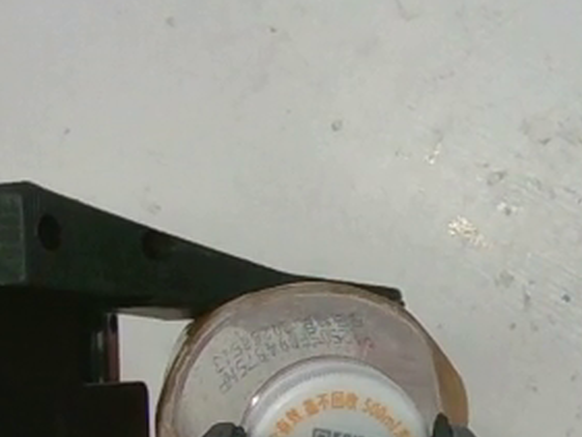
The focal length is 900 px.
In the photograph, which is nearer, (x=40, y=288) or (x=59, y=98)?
(x=40, y=288)

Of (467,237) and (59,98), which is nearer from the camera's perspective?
(467,237)

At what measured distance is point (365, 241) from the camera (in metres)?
0.514

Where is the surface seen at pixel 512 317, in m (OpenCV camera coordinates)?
(0.119, 0.053, 0.473)

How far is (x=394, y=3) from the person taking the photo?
1.766 ft

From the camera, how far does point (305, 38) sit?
1.824 ft

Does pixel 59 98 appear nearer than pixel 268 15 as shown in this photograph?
No

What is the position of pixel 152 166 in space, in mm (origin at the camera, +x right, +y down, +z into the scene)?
(-86, -31, 579)

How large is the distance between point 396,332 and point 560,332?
309 mm

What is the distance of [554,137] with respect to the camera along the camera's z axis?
0.485 m

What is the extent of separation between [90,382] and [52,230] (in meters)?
0.049

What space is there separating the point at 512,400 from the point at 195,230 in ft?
0.712

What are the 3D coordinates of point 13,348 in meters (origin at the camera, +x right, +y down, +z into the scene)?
(-0.061, 0.029, 0.199)

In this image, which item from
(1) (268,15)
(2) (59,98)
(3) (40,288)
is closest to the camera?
(3) (40,288)

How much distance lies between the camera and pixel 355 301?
186 millimetres

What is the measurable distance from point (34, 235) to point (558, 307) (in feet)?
1.110

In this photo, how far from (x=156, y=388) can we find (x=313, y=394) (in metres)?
0.427

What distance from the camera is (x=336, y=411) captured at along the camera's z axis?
0.136m

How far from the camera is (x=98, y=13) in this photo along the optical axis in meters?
0.618

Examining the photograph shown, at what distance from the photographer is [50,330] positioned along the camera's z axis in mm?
214

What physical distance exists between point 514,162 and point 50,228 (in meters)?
0.341

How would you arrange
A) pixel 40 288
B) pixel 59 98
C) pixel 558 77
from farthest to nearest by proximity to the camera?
pixel 59 98 > pixel 558 77 > pixel 40 288

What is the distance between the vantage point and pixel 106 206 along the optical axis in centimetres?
58.6
